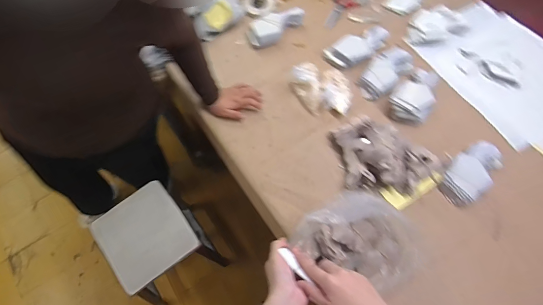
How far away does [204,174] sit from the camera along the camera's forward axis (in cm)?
150.6

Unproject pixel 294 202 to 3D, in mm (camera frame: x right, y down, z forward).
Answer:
(53, 123, 807)

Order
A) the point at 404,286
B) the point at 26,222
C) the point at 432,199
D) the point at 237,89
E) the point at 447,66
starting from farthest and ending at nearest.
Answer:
the point at 26,222 → the point at 447,66 → the point at 237,89 → the point at 432,199 → the point at 404,286

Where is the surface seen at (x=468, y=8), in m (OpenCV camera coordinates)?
(0.619, -0.456, 1.116)

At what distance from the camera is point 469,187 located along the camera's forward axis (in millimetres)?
816

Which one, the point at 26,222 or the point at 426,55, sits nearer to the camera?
the point at 426,55

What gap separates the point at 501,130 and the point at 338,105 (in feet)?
1.442

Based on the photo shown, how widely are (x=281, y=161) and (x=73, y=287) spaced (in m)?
1.122

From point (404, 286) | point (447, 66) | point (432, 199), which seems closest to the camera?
point (404, 286)

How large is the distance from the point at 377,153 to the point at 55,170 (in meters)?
1.063

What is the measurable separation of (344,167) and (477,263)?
35.9 cm

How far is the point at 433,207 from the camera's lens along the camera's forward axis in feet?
2.692

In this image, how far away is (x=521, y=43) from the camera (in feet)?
3.306

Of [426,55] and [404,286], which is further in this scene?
[426,55]

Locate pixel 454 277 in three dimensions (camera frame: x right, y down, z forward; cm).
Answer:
(40.2, 27.8, 76.3)

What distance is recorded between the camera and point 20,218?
4.728 ft

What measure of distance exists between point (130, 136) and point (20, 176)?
3.919 feet

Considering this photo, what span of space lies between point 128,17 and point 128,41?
2.08 inches

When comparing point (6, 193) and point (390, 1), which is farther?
point (6, 193)

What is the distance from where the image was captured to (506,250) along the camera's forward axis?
80.4 cm

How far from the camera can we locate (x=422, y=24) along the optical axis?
3.509ft

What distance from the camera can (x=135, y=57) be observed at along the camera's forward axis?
783 mm

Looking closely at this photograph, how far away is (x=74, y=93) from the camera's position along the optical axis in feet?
2.287
